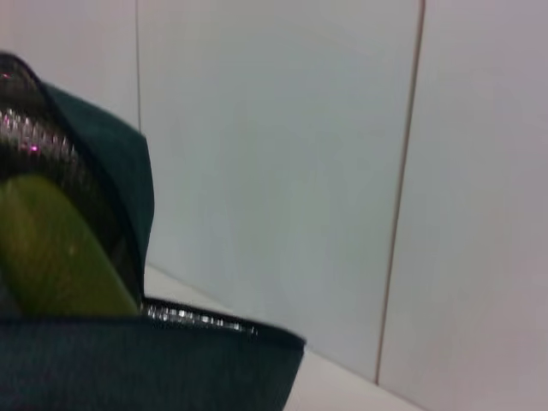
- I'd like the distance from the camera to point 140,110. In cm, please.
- It's about 65 cm away.
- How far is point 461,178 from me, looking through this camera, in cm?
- Its depth is about 39 cm.
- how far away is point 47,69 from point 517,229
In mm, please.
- Close to 718 mm.
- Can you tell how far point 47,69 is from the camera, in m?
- That's 0.80 m.
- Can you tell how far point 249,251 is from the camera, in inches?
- 22 in or so.
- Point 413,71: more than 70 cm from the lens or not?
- no
